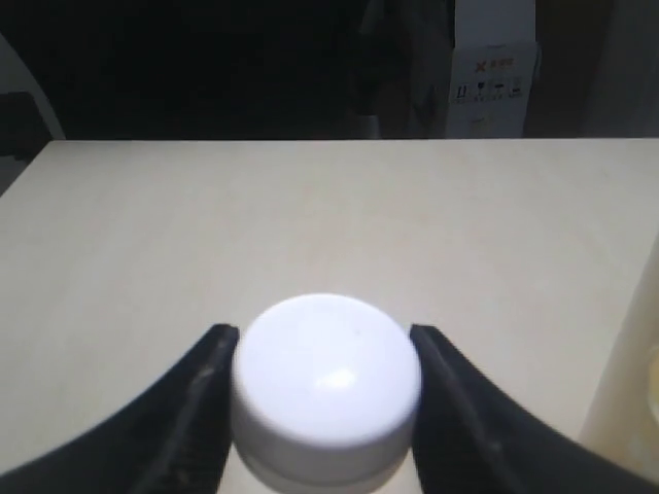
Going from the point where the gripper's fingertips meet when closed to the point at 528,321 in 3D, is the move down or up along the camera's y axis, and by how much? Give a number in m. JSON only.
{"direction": "down", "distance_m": 0.031}

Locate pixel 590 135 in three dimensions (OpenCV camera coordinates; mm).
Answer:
(762, -264, 1488)

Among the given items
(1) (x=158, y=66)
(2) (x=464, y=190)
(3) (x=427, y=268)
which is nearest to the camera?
(3) (x=427, y=268)

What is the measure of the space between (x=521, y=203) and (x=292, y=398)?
0.41 meters

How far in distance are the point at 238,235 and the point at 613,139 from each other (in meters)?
0.43

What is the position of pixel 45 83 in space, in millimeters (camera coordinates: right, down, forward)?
(-318, -160, 578)

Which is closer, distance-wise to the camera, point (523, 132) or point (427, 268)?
point (427, 268)

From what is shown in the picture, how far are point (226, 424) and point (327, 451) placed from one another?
0.03m

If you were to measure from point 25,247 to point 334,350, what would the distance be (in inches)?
14.80

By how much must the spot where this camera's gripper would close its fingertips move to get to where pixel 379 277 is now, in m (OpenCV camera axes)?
(0.038, 0.005, 0.248)

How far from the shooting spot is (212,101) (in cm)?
59.6

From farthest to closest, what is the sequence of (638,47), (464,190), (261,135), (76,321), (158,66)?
(638,47), (261,135), (158,66), (464,190), (76,321)

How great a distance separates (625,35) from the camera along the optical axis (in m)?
1.31

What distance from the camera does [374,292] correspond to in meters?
0.35

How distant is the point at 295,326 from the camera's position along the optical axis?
10.6cm

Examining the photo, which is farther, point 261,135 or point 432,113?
point 432,113

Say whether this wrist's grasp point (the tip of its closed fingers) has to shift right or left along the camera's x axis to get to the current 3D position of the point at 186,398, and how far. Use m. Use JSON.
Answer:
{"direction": "left", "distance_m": 0.022}

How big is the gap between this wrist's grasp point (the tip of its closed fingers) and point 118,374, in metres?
0.22

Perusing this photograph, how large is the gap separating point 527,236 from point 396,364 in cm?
34.8

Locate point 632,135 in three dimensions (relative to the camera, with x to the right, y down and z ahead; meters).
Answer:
(0.764, -0.228, 1.285)

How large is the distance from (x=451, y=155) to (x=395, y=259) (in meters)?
0.19

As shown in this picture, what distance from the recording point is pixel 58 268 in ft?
1.23

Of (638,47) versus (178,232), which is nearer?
(178,232)

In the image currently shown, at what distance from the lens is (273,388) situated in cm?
8.7

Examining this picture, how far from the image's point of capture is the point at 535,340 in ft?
1.05

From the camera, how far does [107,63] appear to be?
54.5 centimetres

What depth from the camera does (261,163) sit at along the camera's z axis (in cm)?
50.9
